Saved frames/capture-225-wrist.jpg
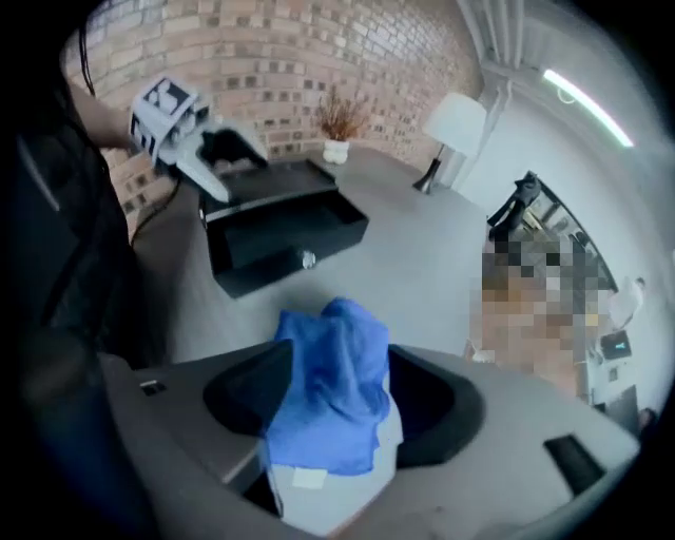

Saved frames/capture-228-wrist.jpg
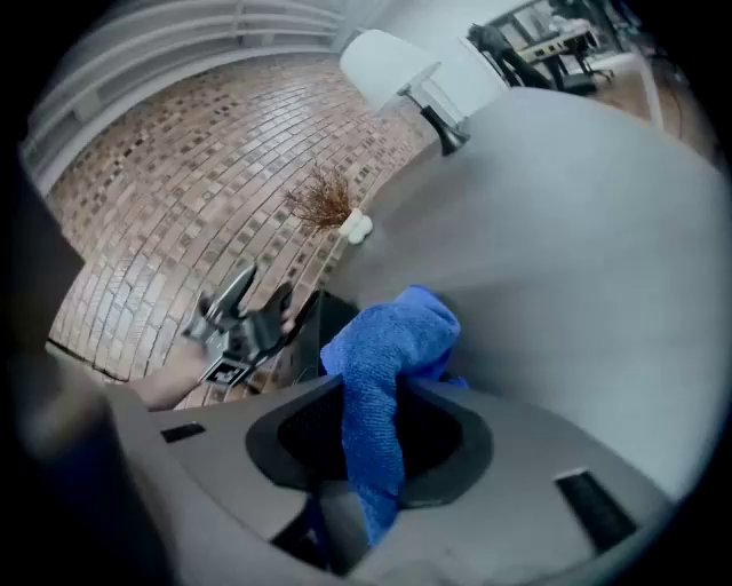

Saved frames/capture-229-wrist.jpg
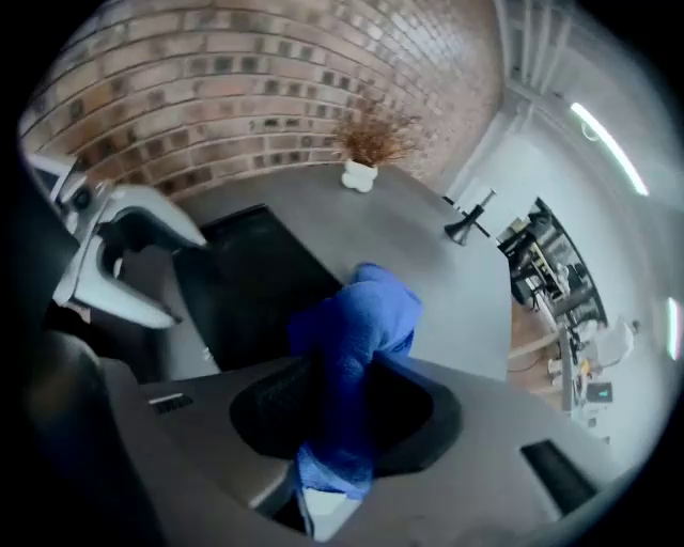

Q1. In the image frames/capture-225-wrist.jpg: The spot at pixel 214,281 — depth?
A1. The distance from the camera to the spot at pixel 214,281 is 21.3 cm.

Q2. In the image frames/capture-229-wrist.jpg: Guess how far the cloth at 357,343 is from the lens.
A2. The cloth at 357,343 sits 8.5 cm from the camera.

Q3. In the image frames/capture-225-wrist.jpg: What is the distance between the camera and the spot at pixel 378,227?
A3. The distance from the camera to the spot at pixel 378,227 is 35.2 cm.

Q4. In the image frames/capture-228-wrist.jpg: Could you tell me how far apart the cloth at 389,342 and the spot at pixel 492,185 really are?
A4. A straight line from the cloth at 389,342 to the spot at pixel 492,185 would be 24.9 cm long.

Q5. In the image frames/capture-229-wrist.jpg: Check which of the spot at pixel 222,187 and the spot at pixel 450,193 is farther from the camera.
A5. When the spot at pixel 222,187 and the spot at pixel 450,193 are compared by camera distance, the farther is the spot at pixel 450,193.

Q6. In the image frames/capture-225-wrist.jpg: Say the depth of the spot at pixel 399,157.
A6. Measured from the camera, the spot at pixel 399,157 is 133.6 cm away.

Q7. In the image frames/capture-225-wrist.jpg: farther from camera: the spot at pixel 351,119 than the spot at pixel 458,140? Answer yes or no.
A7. yes

